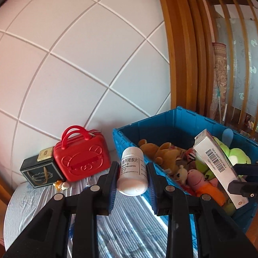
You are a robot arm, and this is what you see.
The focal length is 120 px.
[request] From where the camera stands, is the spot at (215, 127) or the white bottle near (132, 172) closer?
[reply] The white bottle near (132, 172)
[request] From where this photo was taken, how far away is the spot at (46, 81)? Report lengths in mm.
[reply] 510 mm
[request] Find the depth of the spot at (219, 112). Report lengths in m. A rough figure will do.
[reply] 1.04 m
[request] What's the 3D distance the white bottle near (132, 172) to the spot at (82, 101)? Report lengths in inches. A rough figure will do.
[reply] 26 in
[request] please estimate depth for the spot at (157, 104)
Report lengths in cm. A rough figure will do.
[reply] 89 cm
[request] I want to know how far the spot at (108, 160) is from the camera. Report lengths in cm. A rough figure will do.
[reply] 68 cm
